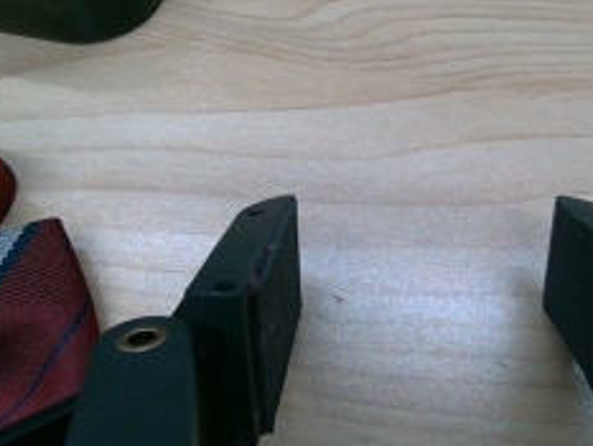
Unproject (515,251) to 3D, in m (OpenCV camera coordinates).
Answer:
(0.045, 0.006, 0.109)

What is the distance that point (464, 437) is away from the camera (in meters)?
0.094

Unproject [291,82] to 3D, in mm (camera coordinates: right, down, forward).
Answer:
(-1, -35, 139)

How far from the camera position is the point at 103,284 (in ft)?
0.386

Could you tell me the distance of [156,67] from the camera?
5.76 inches

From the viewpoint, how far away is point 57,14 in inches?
5.69

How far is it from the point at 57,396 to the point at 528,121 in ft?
0.365

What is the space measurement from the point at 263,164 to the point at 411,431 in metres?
0.065

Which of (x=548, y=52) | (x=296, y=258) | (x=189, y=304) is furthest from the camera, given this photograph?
(x=548, y=52)

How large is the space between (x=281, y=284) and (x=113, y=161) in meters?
0.067

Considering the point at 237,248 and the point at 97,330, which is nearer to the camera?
the point at 237,248

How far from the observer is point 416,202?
0.386ft

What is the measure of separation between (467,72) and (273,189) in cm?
5.7

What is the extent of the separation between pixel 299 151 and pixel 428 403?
6.2cm

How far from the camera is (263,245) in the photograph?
3.17 inches

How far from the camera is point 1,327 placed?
0.336ft

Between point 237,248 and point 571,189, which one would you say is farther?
point 571,189

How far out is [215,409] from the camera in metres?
0.073

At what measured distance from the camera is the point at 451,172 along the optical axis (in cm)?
12.0

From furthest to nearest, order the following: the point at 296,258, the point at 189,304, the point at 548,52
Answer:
the point at 548,52 > the point at 296,258 > the point at 189,304

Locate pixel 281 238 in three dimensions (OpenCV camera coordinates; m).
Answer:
(-0.002, 0.002, 0.085)

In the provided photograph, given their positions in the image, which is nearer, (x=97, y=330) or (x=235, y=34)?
(x=97, y=330)

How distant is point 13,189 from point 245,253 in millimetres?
75
